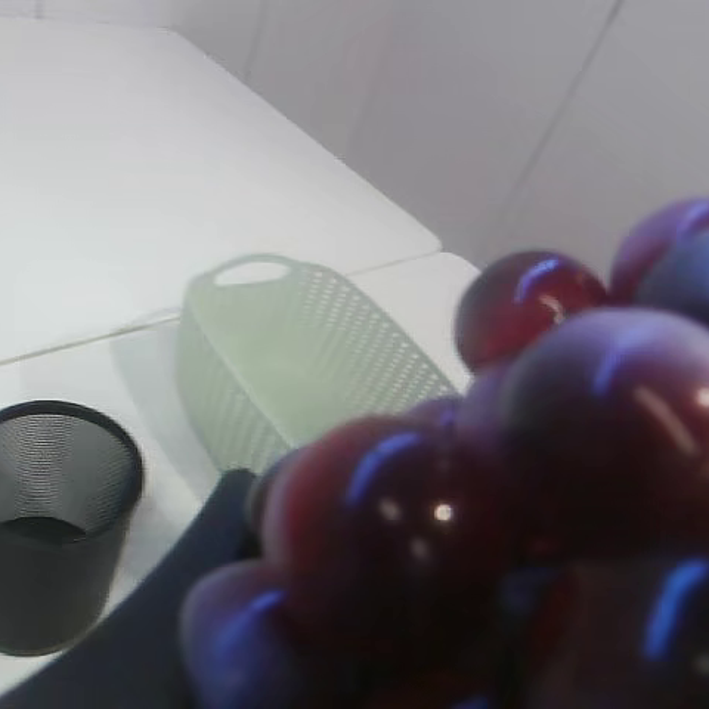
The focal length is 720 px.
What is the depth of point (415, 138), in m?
1.455
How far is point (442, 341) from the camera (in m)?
0.720
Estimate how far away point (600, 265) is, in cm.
124.6
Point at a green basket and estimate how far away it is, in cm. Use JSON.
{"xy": [287, 355], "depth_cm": 60.0}
